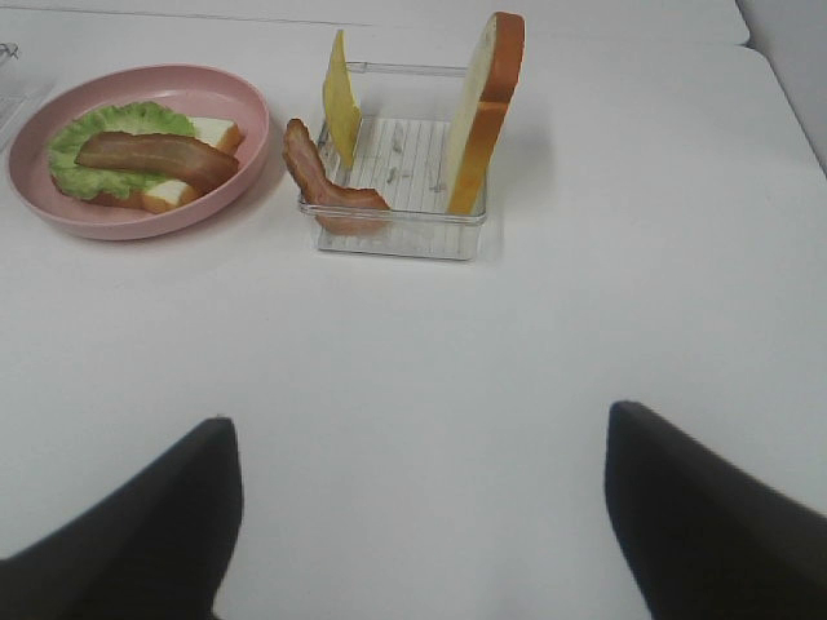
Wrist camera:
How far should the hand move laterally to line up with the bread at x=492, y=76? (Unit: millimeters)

It's 58 mm right.

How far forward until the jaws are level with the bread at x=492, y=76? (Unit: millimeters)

Around 332 mm to go.

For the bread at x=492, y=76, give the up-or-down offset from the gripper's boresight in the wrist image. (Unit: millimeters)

50 mm up.

